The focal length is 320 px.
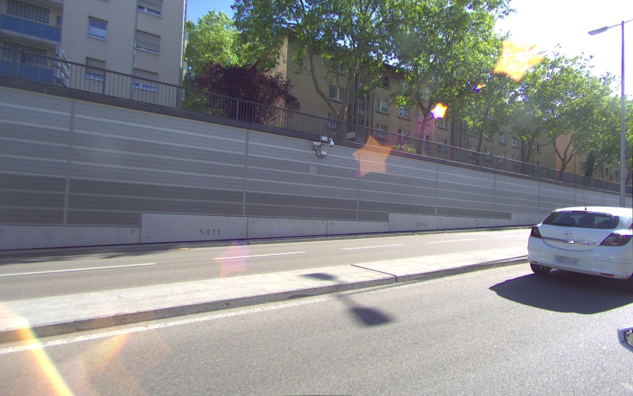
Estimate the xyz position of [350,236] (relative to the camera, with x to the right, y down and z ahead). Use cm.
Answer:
(152, 167, 1584)

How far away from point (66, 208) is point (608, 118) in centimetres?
5356

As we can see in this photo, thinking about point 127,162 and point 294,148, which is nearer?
point 127,162

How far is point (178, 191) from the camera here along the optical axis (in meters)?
12.5

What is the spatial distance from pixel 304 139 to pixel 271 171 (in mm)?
2229

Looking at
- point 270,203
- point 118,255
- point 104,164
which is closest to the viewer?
point 118,255

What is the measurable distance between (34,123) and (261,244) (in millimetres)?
8278

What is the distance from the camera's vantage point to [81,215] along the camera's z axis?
11.0m

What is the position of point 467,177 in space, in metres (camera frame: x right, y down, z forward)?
(9.92, -1.48, 21.61)

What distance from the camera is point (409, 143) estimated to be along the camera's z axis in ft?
114

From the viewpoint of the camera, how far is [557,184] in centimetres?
2786

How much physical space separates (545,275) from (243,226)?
1074 cm

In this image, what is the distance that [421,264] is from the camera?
6931 mm

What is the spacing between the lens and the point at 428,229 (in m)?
18.7

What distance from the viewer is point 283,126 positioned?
49.1 ft

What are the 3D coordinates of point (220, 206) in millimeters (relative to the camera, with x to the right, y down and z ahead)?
(-4055, 250, 13324)

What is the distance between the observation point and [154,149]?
1209cm

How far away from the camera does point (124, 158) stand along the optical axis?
11.6 m

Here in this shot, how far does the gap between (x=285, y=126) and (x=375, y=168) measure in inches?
218

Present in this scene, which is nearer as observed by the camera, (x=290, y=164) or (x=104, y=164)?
(x=104, y=164)

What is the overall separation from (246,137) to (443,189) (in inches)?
504

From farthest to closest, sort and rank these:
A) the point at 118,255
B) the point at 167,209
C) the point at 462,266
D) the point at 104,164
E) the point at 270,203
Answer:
the point at 270,203
the point at 167,209
the point at 104,164
the point at 118,255
the point at 462,266

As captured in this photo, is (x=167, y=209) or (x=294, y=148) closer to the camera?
(x=167, y=209)
